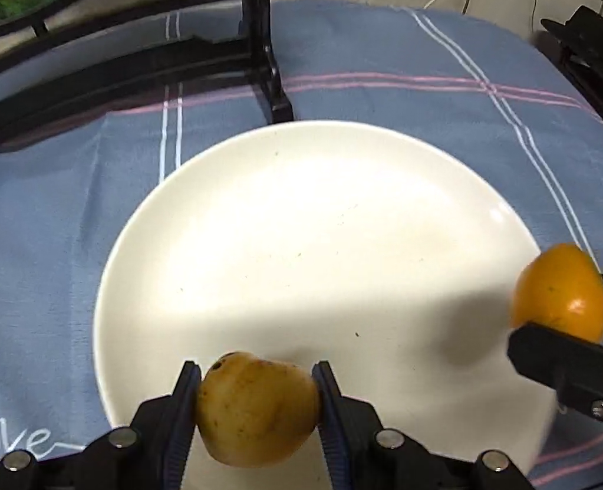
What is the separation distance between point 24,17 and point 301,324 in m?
0.299

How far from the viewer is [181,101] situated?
0.300 metres

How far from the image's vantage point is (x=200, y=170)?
21.5 centimetres

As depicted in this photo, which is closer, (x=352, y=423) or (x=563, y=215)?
(x=352, y=423)

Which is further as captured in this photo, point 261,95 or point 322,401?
point 261,95

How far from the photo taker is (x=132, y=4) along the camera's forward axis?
8.23 inches

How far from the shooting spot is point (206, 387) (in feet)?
0.321

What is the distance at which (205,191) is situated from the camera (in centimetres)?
21.4

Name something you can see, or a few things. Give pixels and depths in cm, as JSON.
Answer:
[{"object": "orange fruit", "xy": [560, 292], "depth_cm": 8.9}, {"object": "yellow-brown fruit", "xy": [254, 410], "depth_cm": 9.0}, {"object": "white plate", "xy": [313, 233], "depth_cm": 21.9}, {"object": "black stand", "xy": [89, 80], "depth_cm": 24.8}]

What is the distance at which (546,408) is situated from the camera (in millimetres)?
142

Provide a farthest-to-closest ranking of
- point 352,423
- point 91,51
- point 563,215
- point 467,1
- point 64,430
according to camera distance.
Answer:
point 467,1 > point 91,51 > point 563,215 > point 64,430 > point 352,423

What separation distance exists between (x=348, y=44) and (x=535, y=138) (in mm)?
210

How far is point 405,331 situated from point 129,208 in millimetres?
194

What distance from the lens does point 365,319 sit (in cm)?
19.3

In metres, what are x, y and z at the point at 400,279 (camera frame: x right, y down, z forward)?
(0.059, 0.019, 0.207)

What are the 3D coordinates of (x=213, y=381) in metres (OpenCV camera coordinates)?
(-0.025, 0.040, 0.098)

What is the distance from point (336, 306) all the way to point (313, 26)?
1.081 feet

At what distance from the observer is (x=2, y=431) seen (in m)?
0.137
